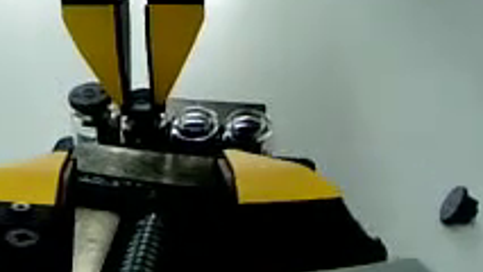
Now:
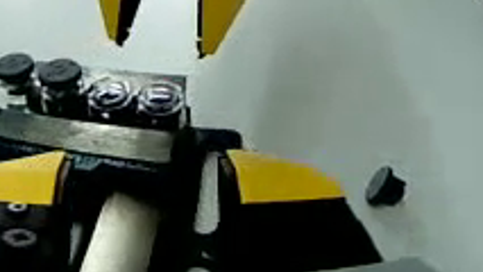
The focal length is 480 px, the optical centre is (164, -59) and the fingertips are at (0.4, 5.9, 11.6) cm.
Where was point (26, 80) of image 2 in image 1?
[102, 111]
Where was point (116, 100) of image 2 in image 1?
[201, 130]
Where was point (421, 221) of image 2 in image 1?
out of view
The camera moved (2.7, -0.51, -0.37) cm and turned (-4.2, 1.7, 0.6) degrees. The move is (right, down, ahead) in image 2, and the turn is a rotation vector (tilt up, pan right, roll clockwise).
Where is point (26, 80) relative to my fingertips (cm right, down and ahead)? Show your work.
Same point in image 1: (102, 111)
Lens distortion: too large to triangulate
Depth ≈ 19.6 cm
Right of the camera ≈ -6.0 cm
Down from the camera ≈ 6.0 cm
From the fingertips = (right, down, depth) - fingertips = (-6.0, 6.0, 19.6) - (0.4, 5.9, 11.6) = (-6.4, 0.1, 8.0) cm
Would the fingertips close on that exact spot? no
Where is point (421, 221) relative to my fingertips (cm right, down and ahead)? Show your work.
Same point in image 1: out of view, so can't triangulate
Depth ≈ 17.0 cm
Right of the camera ≈ 11.8 cm
Down from the camera ≈ 12.9 cm
From the fingertips = (right, down, depth) - fingertips = (11.8, 12.9, 17.0) - (0.4, 5.9, 11.6) = (11.4, 7.0, 5.4) cm
Would the fingertips close on that exact spot? no
